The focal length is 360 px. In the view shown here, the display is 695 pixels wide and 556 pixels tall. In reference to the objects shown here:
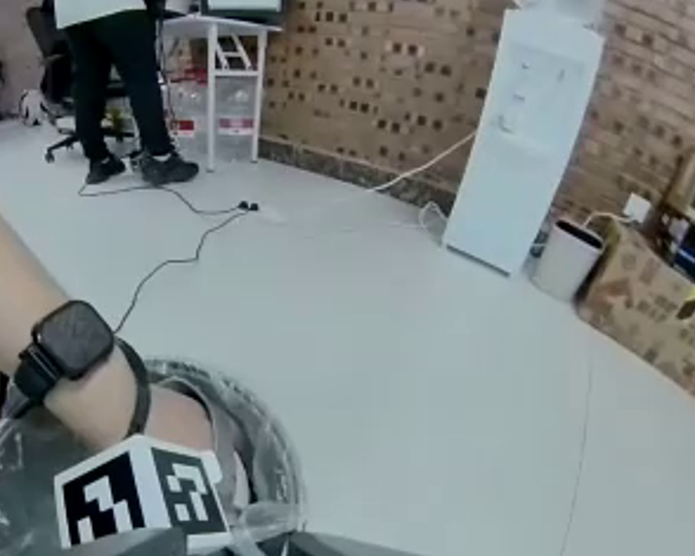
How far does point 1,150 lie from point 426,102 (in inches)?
126.83

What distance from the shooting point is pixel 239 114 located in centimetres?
194.2

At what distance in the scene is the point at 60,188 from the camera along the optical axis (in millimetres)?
1409

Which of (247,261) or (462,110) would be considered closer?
(247,261)

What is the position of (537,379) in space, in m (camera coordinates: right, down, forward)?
(0.490, 0.233, 0.878)

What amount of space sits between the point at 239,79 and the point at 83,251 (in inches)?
53.88

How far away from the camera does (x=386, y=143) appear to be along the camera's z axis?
6.070 feet

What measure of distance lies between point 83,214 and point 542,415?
163.1 cm

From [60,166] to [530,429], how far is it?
252.2 cm

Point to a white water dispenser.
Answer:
[533,121]

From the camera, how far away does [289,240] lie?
123.0 centimetres

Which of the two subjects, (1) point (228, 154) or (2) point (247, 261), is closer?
(2) point (247, 261)

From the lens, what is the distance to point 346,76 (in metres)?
1.813

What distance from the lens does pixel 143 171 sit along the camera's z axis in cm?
155.5

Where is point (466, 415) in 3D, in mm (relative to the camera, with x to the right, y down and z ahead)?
(256, 269, 714)

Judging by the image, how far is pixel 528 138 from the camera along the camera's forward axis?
116.2 cm

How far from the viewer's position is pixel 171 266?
0.953 m

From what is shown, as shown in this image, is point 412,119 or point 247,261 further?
point 412,119
